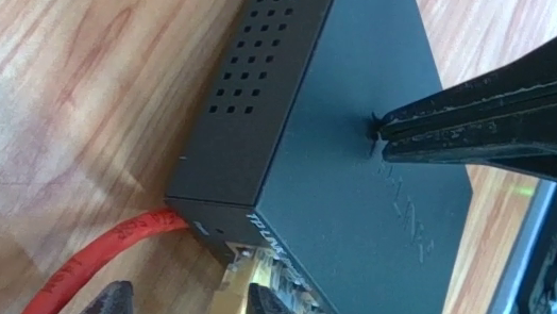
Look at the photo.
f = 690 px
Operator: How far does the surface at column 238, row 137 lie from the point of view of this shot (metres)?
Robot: 0.160
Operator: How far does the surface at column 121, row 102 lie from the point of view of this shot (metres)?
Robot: 0.158
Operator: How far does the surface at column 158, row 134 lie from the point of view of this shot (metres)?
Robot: 0.170
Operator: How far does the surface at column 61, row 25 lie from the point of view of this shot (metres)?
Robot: 0.140
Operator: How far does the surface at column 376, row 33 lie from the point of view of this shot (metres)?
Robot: 0.198
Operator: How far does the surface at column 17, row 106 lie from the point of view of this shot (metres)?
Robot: 0.134
